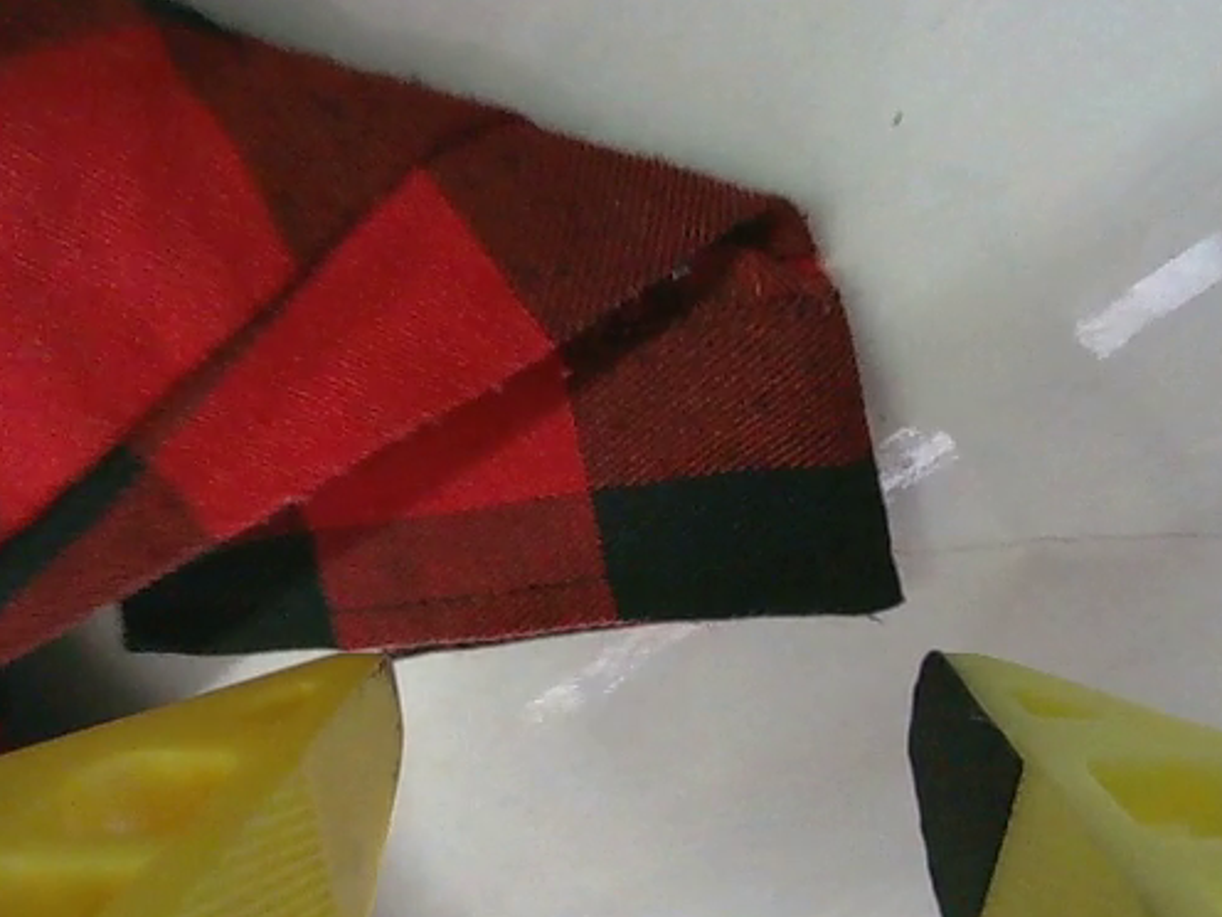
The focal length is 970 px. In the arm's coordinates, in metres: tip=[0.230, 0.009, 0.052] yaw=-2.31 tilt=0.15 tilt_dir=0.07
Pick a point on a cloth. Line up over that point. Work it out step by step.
Cloth: at (604, 481)
Where the gripper would land: (687, 541)
Error right in the picture ≈ -0.011 m
Error up in the picture ≈ 0.008 m
Picture right, in the arm's axes = (cos(yaw), sin(yaw)) = (cos(-2.31), sin(-2.31)) = (-0.674, -0.739)
Picture up, in the arm's axes = (-sin(yaw), cos(yaw)) = (0.739, -0.674)
Move = error right × picture right + error up × picture up = -0.011 × (-0.674, -0.739) + 0.008 × (0.739, -0.674) = (0.013, 0.003) m
New position = tip + move = (0.230, 0.009) + (0.013, 0.003) = (0.243, 0.012) m
Distance to move = √(0.013² + 0.003²) = 0.013 m
Lined up already (within 0.02 m)? 0.013 < 0.02, so yes
